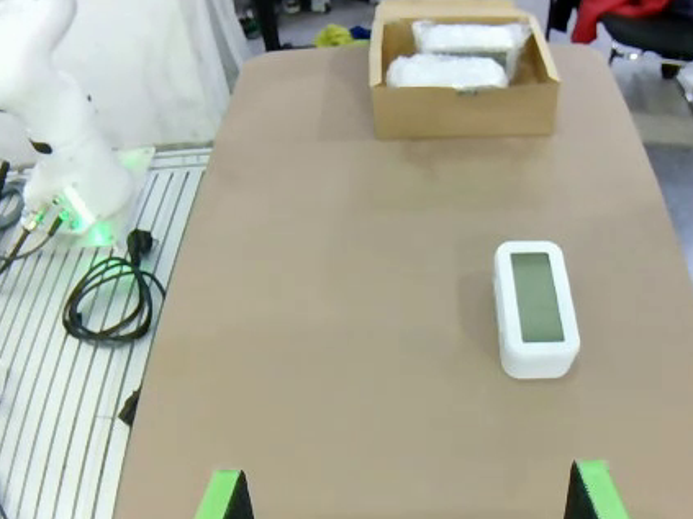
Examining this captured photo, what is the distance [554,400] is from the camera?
528mm

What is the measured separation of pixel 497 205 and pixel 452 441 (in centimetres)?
30.4

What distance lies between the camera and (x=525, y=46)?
841 millimetres

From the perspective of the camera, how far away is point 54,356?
800mm

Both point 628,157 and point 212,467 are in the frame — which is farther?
point 628,157

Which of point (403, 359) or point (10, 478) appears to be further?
point (10, 478)

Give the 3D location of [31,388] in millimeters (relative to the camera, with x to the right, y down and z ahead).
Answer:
(-459, 176, 768)

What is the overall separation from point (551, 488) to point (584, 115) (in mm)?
549

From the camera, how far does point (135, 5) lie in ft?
5.65

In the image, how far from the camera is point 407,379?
56.4 cm

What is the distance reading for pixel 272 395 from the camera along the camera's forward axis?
0.57 metres

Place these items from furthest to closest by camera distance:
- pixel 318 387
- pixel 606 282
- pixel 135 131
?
pixel 135 131
pixel 606 282
pixel 318 387

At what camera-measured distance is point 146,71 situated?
6.334 feet

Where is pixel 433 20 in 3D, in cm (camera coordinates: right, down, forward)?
(12.4, -36.2, 84.3)

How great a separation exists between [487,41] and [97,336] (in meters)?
0.69

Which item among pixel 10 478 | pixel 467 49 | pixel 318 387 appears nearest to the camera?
pixel 318 387

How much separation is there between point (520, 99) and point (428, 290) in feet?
0.97

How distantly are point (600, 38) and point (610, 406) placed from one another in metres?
2.34

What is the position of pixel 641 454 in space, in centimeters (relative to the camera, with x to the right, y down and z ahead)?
(26.9, 17.6, 47.9)

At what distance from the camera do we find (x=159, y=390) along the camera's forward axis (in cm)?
58.9

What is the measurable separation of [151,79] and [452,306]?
170.6 cm

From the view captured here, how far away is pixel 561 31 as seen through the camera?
7.530 feet
